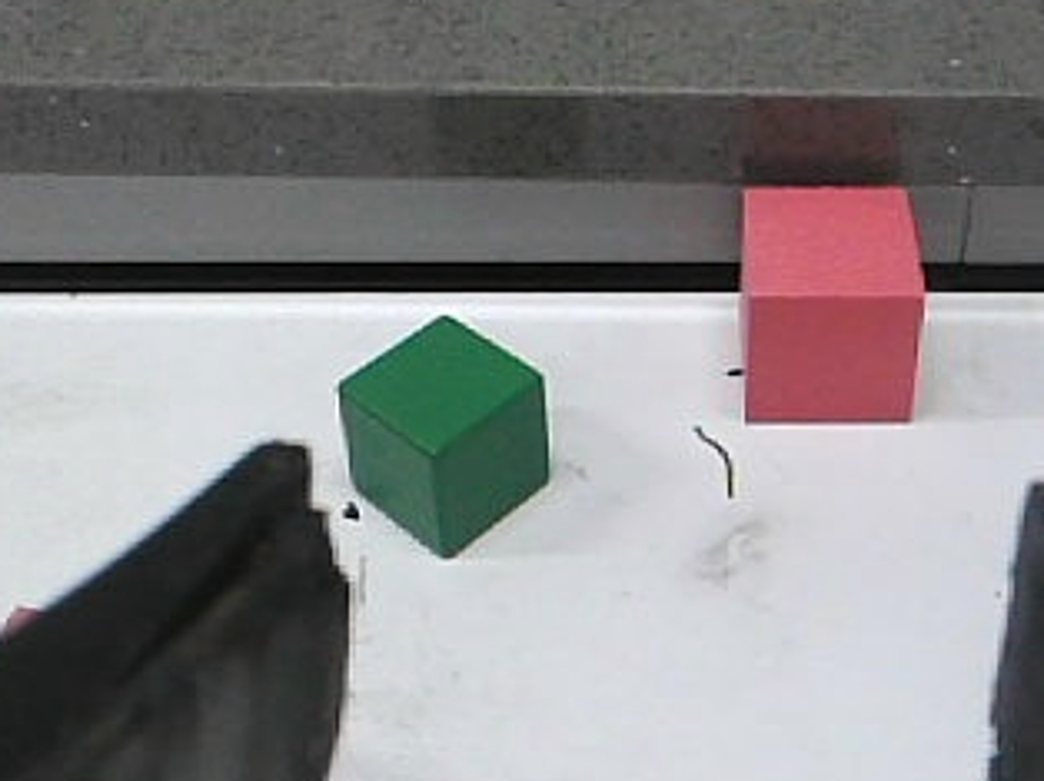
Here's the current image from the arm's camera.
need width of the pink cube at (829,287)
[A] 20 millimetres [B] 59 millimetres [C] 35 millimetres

B

